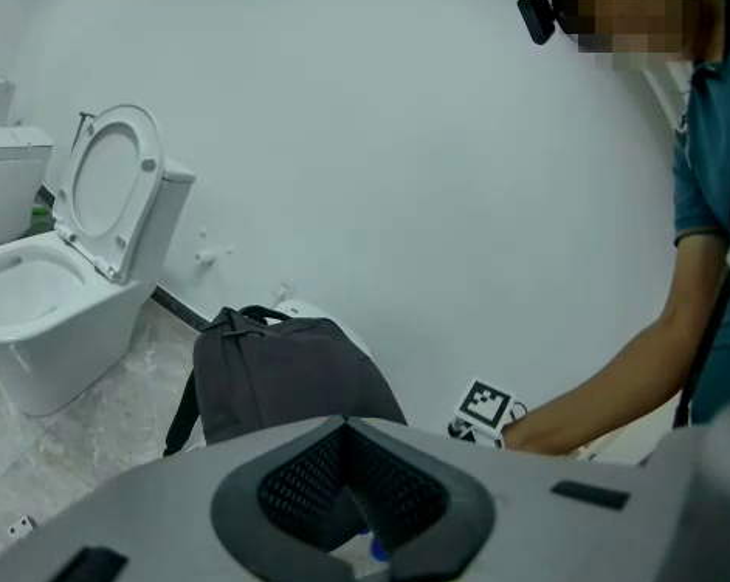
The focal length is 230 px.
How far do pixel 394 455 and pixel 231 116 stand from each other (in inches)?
42.68

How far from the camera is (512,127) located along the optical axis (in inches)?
29.80

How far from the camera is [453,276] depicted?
0.930 metres

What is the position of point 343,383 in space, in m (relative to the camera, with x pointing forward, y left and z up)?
(0.339, 0.031, -0.140)

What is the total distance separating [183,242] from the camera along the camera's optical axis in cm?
81.9

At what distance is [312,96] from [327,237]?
1.749 ft

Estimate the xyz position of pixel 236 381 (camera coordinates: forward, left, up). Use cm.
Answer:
(25.8, 16.2, -11.5)

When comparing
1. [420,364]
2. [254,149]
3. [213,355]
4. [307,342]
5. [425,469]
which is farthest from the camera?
[420,364]

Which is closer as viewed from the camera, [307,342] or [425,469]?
[425,469]

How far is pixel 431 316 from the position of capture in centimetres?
98.0

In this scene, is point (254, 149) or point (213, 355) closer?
point (213, 355)

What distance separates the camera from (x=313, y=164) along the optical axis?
30.75 inches

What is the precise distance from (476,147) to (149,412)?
4.871ft

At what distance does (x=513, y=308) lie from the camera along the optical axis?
0.984 metres

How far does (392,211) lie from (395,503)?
2.849 ft

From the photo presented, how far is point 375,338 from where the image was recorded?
100.1cm

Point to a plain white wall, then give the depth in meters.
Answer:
(374, 107), 0.729 meters

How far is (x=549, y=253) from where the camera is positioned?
914 mm
